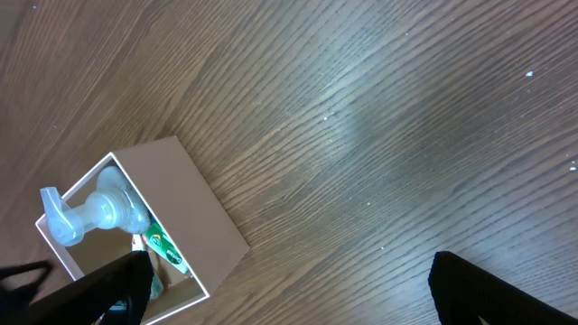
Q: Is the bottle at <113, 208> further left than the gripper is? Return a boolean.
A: true
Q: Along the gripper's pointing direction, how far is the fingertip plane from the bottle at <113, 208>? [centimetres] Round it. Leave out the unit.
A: 18
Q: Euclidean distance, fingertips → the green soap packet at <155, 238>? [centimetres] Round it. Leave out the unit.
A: 38
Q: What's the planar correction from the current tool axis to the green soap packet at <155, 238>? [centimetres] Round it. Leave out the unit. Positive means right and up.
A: [-19, -20]
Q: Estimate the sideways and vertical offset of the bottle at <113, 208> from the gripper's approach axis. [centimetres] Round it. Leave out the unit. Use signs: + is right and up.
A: [-18, -10]
